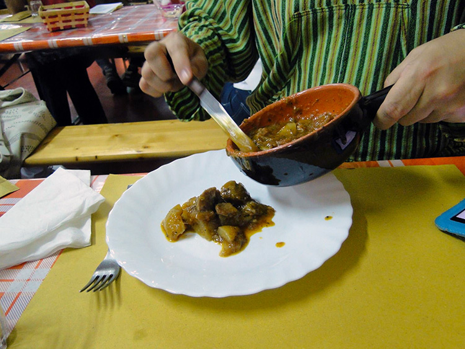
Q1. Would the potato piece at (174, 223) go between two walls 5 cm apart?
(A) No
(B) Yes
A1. B

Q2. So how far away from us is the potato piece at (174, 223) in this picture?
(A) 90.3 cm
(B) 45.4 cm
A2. B

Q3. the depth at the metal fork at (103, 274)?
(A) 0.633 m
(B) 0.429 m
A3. B

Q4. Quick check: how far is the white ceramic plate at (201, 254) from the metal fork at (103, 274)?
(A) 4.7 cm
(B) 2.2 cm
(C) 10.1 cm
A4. C

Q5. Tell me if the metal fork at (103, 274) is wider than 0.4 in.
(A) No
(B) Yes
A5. B

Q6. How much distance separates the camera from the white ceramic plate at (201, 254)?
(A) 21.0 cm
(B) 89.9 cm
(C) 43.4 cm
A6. C

